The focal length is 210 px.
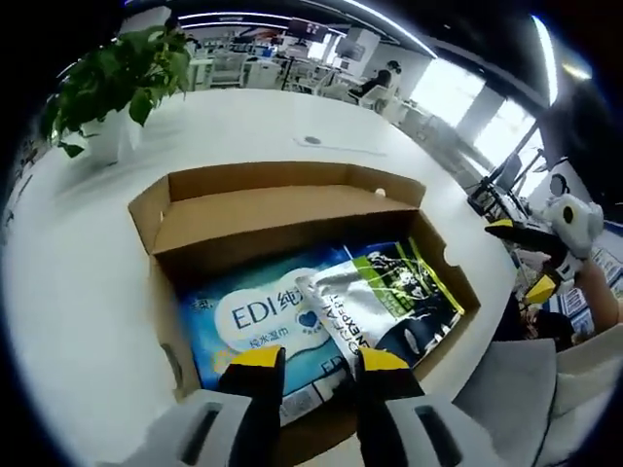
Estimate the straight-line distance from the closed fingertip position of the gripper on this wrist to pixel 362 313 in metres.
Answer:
0.057

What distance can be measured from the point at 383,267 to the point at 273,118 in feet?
1.733

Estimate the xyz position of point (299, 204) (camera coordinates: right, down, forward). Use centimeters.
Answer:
(-2.3, -5.2, 21.0)

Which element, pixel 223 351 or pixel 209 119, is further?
pixel 209 119

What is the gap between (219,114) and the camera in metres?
0.427

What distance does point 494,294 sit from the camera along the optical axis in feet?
1.239

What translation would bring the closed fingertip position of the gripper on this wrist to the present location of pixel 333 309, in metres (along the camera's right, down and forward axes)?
(0.013, -0.004, 0.042)

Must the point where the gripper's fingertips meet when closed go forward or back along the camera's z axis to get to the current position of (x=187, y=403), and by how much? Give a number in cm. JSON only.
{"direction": "back", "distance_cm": 8.0}

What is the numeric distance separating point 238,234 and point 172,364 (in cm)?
10.0

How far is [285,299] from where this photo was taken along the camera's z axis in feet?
0.568

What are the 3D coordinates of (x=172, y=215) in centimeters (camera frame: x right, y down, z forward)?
(-15.3, -4.0, 16.9)

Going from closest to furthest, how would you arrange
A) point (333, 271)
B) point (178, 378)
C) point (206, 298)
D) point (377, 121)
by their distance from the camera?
point (178, 378) → point (206, 298) → point (333, 271) → point (377, 121)

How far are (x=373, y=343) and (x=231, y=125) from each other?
533mm

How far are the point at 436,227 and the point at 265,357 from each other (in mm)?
456

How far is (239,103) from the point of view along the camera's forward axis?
0.507 meters

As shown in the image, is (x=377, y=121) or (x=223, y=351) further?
(x=377, y=121)

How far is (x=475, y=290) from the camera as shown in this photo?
1.146 feet

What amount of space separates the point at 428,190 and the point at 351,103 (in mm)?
2526

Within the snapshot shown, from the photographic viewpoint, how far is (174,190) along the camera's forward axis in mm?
207

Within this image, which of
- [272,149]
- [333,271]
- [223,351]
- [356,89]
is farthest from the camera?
[356,89]

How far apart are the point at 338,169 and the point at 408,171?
1.105 feet

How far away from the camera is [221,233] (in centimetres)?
13.5

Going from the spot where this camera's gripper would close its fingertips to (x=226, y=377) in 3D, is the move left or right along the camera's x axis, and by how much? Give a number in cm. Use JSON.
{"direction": "left", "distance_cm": 3.8}

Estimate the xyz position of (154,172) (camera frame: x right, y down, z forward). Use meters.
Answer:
(-0.295, -0.144, 0.251)

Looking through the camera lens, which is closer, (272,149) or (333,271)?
(333,271)

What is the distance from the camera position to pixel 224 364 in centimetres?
13.0

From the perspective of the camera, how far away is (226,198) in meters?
0.224
